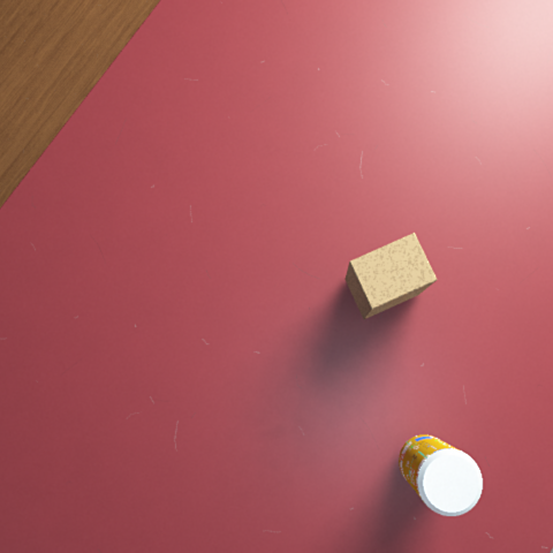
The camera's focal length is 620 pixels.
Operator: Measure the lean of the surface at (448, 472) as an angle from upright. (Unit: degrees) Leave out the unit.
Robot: 90
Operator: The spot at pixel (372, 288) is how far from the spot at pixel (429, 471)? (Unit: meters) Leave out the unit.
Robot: 0.163
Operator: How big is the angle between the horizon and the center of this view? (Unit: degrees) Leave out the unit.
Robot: 80
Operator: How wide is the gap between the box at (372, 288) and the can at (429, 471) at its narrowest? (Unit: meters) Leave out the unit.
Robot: 0.131
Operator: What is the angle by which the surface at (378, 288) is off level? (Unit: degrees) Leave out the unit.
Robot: 0
